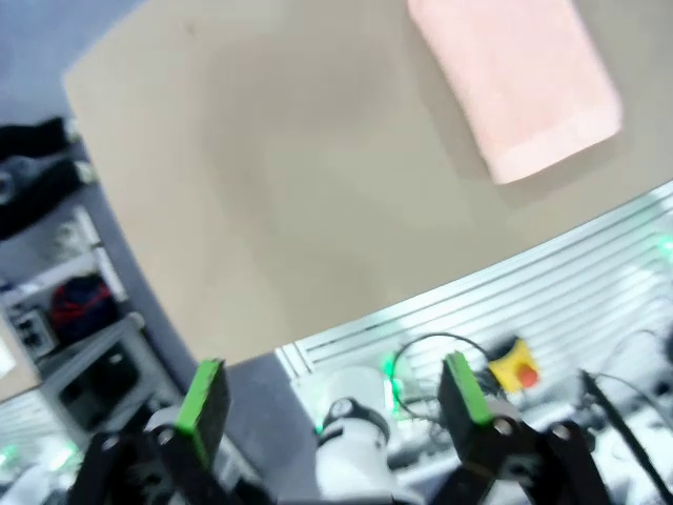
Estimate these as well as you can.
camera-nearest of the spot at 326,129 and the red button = spot at 326,129
